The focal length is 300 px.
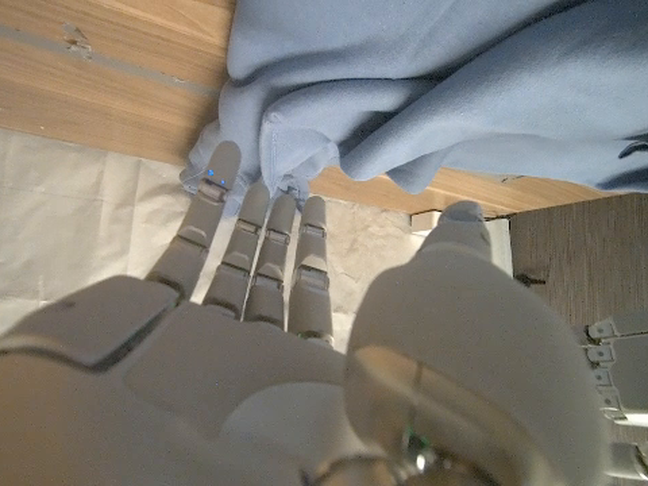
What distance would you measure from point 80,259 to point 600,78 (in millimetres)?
640

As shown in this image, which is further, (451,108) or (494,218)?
(494,218)

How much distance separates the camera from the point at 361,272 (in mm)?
690

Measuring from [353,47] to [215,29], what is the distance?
11.5 centimetres

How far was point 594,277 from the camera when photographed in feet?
5.384

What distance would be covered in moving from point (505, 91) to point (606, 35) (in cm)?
4.9

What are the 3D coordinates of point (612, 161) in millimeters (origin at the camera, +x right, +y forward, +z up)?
(345, 413, 90)

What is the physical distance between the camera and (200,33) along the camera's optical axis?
0.251 metres

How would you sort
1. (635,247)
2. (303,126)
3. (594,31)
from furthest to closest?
1. (635,247)
2. (303,126)
3. (594,31)

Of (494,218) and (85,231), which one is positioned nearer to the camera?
(85,231)

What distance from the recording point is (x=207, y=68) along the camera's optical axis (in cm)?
29.2

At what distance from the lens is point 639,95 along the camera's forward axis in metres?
0.211

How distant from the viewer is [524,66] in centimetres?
21.5

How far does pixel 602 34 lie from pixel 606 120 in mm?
69

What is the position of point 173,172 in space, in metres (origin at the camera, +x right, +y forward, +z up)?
(-0.294, 0.557, 0.127)

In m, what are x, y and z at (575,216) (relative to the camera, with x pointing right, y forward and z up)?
(1.301, 1.748, 0.122)

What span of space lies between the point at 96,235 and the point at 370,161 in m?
0.475

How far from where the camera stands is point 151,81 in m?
0.312

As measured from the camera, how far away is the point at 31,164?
0.444 metres

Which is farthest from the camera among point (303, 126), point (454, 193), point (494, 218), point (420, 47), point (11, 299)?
point (494, 218)

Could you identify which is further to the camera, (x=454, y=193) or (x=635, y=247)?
(x=635, y=247)

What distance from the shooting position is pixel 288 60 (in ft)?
0.838

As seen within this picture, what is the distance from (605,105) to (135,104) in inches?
17.59
